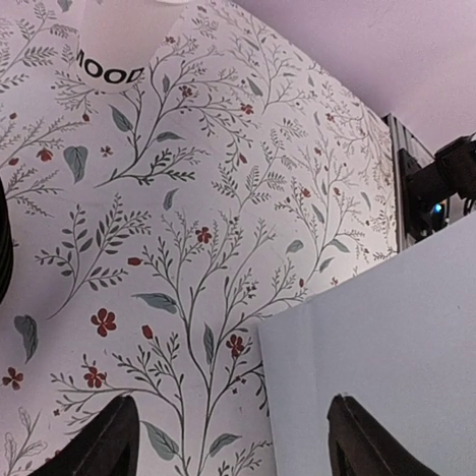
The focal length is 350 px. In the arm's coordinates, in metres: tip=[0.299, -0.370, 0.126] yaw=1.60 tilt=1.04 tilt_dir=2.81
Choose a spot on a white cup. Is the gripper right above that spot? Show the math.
White cup: pixel (121, 31)
Where the gripper would land: (129, 407)
Gap right in the image ≈ -0.065 m
Gap up in the image ≈ 0.240 m
Image right, in the arm's axes = (cos(yaw), sin(yaw)) = (cos(1.60), sin(1.60)) = (-0.029, 1.000)
Image up, in the arm's axes = (-sin(yaw), cos(yaw)) = (-1.000, -0.029)
Move = gap right × image right + gap up × image up = -0.065 × (-0.029, 1.000) + 0.240 × (-1.000, -0.029) = (-0.238, -0.072) m
Target = tip + move = (0.299, -0.370) + (-0.238, -0.072) = (0.061, -0.442) m
Distance to move = √((-0.238)² + (-0.072)²) = 0.249 m
Lined up (within 0.02 m)? 0.249 ≥ 0.02, so no
